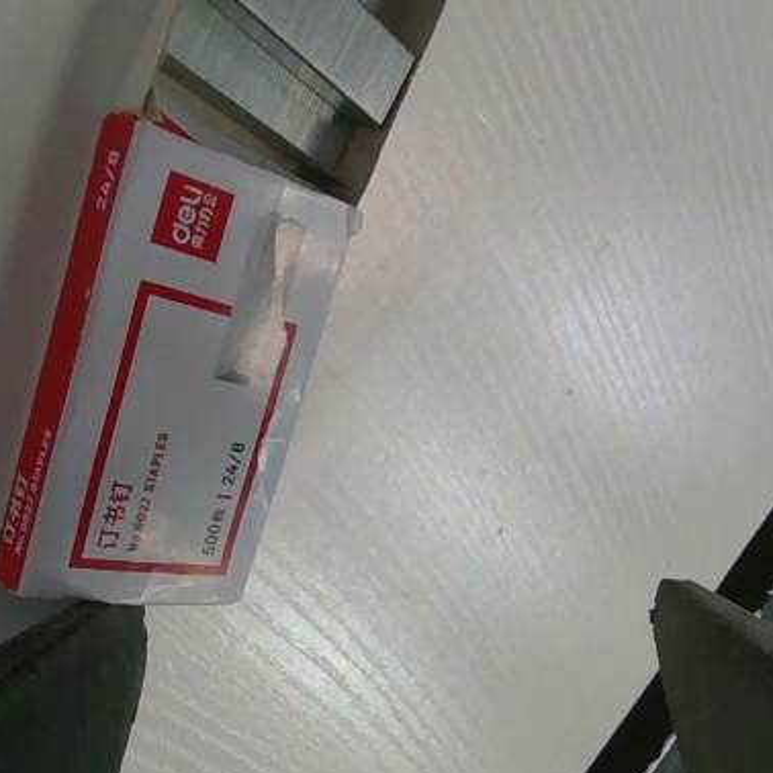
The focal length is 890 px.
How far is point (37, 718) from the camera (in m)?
0.106
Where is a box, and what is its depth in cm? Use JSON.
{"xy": [211, 244], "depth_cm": 12.8}
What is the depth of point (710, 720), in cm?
12.2
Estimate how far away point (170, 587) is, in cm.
14.4
